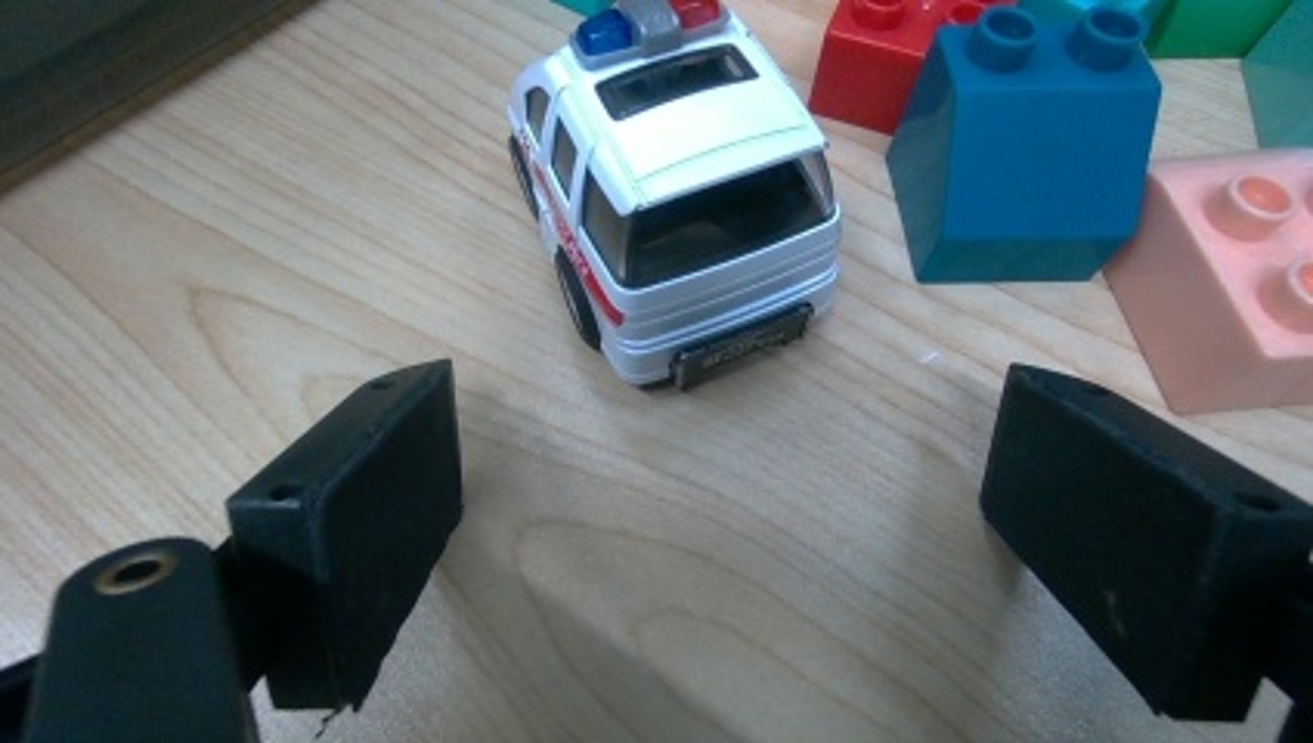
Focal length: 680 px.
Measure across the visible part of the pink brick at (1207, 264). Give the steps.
Physical size ≈ 4.1 cm
Edge pixels: (1207, 156), (1207, 410)
Size in pixels = 410 − 156 = 254 px
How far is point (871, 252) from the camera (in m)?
0.123
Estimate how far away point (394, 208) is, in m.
0.129
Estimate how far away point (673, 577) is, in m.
0.096
